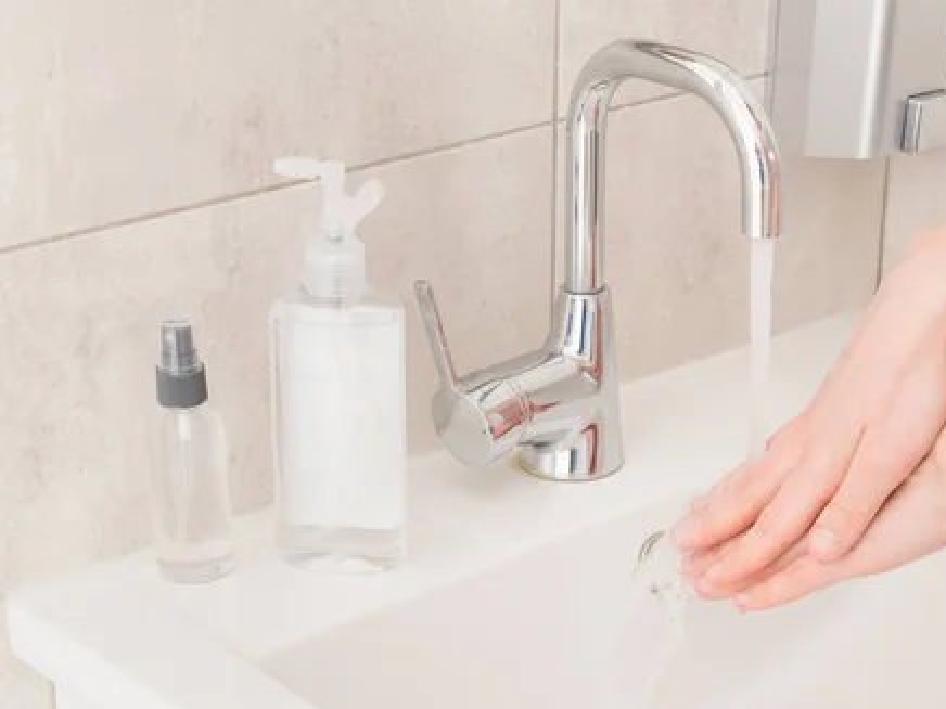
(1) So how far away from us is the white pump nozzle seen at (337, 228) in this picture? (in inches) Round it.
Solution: 50
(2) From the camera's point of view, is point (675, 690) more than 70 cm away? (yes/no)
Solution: Yes.
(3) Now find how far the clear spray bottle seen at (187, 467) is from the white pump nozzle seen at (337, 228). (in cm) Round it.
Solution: 13
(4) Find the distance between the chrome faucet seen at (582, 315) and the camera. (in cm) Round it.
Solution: 140
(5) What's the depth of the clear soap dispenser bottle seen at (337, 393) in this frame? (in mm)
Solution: 1294
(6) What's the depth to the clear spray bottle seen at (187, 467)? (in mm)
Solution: 1295
